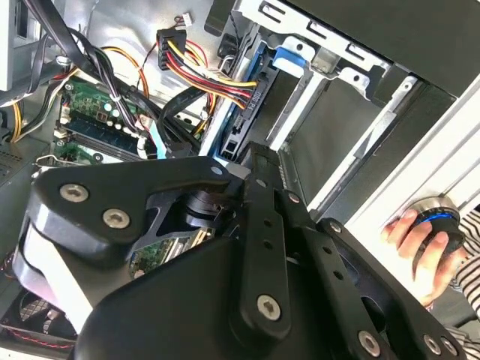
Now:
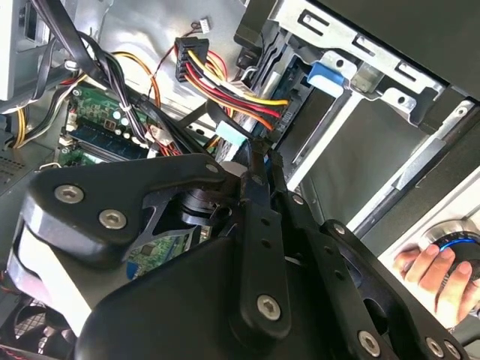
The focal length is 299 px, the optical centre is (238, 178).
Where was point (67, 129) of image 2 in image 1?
[61, 122]
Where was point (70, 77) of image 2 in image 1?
[62, 72]
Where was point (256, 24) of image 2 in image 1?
[222, 14]
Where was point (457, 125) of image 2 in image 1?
[405, 98]
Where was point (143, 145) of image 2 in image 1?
[134, 135]
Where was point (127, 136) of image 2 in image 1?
[119, 126]
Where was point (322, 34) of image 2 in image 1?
[280, 22]
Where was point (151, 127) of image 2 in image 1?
[141, 116]
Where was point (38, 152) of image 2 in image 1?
[34, 146]
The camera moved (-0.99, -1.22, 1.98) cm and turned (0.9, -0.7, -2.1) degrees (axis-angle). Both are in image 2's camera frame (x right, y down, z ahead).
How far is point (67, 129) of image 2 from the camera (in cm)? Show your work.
In image 1: (61, 122)
Lens distortion: small
With the camera's turn undone = (61, 122) rotated by (-0.9, 0.7, 2.1) degrees = (68, 121)
Shift in y = 121 - 129 = -8 px, too small to triangulate
Estimated depth ~ 29.0 cm
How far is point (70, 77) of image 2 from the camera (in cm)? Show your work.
In image 1: (62, 72)
Lens distortion: small
With the camera's turn undone = (62, 72) rotated by (-0.9, 0.7, 2.1) degrees = (72, 72)
Shift in y = 72 - 77 = -5 px, too small to triangulate
Estimated depth ~ 26.4 cm
